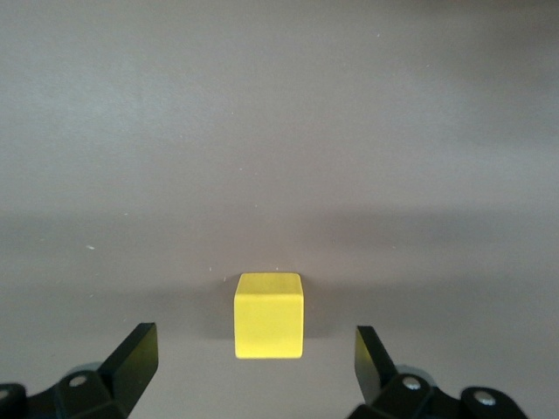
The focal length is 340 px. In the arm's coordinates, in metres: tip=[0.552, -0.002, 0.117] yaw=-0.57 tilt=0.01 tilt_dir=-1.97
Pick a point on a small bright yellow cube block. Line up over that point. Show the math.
Small bright yellow cube block: pixel (268, 316)
Spot straight below the gripper: (267, 263)
Offset right in the image: about 0.003 m
Offset up in the image: about -0.024 m
Image right, in the arm's axes = (cos(yaw), sin(yaw)) = (cos(-0.57), sin(-0.57)) = (0.842, -0.540)
Image up, in the arm's axes = (-sin(yaw), cos(yaw)) = (0.540, 0.842)
Move = offset right * image right + offset up * image up = 0.003 * (0.842, -0.540) + (-0.024) * (0.540, 0.842) = (-0.010, -0.022) m
Goal = tip + move = (0.552, -0.002) + (-0.010, -0.022) = (0.542, -0.024) m
Length of the move = sqrt((-0.010)^2 + (-0.022)^2) = 0.024 m
Lined up already (within 0.02 m)? 0.024 >= 0.02, so no
